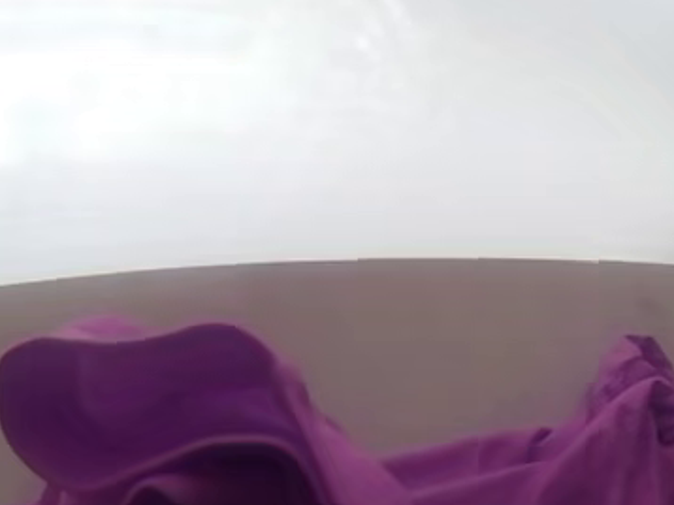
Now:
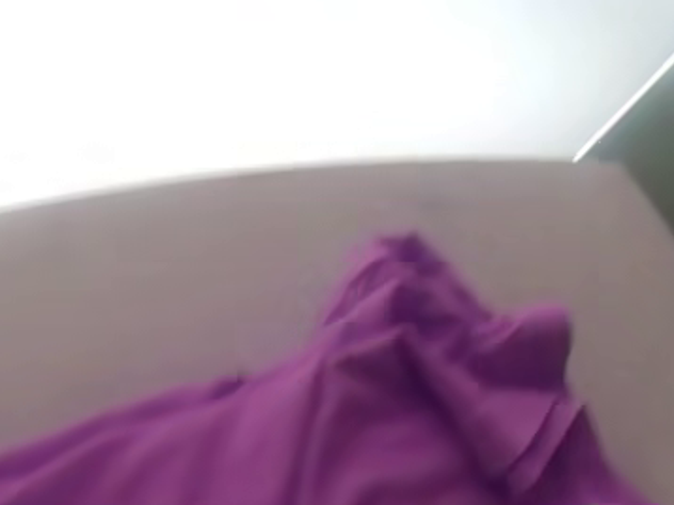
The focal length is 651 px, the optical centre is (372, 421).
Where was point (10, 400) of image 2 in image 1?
[392, 414]
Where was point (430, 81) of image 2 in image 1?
[630, 168]
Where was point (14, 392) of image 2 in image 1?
[395, 408]
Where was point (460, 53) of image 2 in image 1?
[660, 150]
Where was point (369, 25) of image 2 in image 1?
[600, 118]
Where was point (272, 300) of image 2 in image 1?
[554, 367]
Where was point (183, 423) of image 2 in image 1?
[512, 453]
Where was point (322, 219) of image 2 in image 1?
[583, 305]
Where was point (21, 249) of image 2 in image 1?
[390, 293]
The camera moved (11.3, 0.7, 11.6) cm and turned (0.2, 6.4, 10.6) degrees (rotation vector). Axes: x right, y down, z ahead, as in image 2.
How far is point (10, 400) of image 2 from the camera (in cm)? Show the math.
Same point in image 1: (392, 414)
Lens distortion: too large to triangulate
Estimated depth ≈ 22.5 cm
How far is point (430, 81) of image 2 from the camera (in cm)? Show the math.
Same point in image 1: (630, 168)
Lens distortion: too large to triangulate
Estimated depth ≈ 62.2 cm
